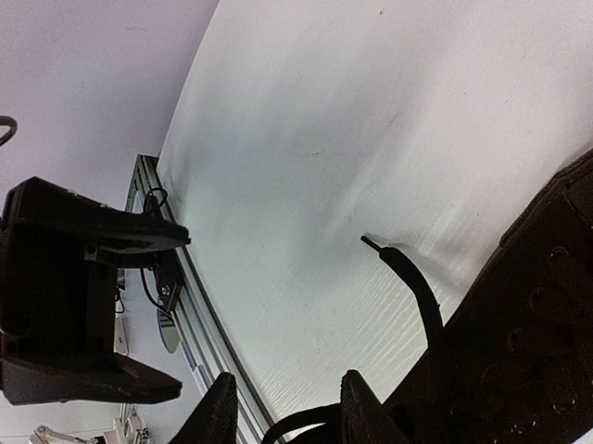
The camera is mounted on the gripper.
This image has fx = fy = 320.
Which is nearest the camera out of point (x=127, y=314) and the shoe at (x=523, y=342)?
The shoe at (x=523, y=342) is closest.
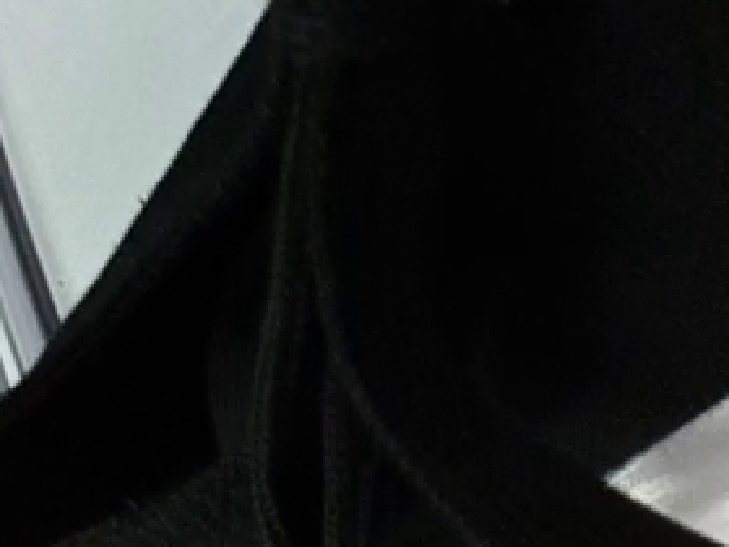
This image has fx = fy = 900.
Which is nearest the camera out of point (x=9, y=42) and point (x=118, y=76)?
Point (x=118, y=76) is closest.
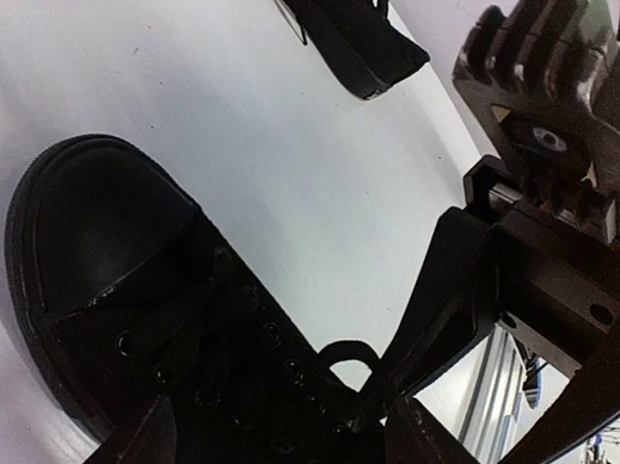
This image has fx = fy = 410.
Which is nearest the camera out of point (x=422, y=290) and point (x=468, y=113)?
Point (x=422, y=290) is closest.
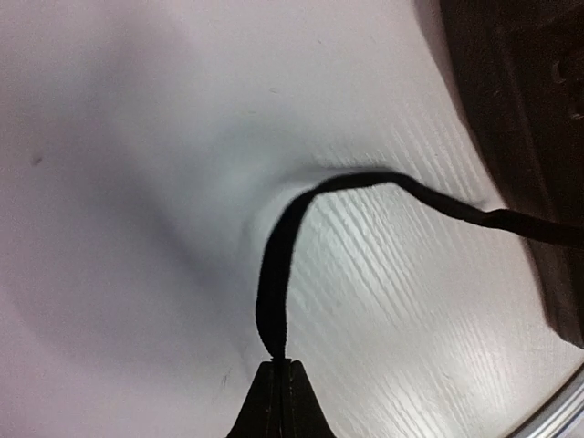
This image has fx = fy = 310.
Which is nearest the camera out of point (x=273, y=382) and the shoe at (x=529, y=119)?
Point (x=273, y=382) is closest.
